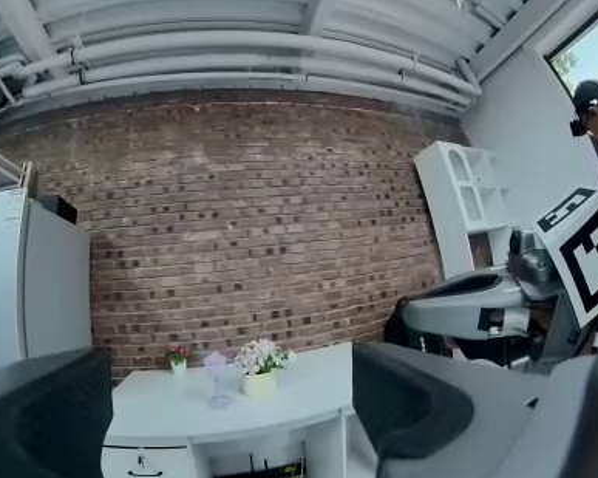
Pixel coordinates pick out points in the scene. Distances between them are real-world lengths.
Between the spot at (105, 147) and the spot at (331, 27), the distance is 1.90 meters.
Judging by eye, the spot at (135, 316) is 0.96 meters from the camera.
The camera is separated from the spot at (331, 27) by 1.47 meters.
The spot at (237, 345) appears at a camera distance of 1.13 meters.
